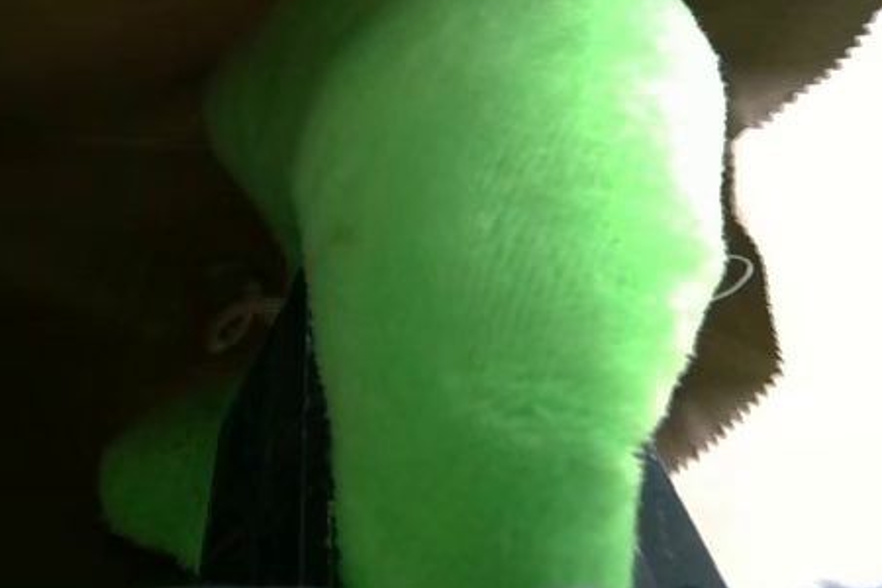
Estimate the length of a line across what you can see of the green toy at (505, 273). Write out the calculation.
Real span ≈ 3.5 cm
Edges: (314, 328), (725, 211)
Apparent span = √((725 - 314)² + (328 - 211)²) = 427 px
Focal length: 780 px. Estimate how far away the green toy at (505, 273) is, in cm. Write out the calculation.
Depth = focal length × real span / apparent span = 780 × 3.5 / 427 = 6.4 cm
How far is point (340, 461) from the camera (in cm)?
6.5
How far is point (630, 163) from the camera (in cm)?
6.0
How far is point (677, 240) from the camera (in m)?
0.060
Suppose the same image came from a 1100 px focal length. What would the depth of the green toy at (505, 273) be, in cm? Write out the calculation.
Depth = focal length × real span / apparent span = 1100 × 3.5 / 427 = 9.0 cm
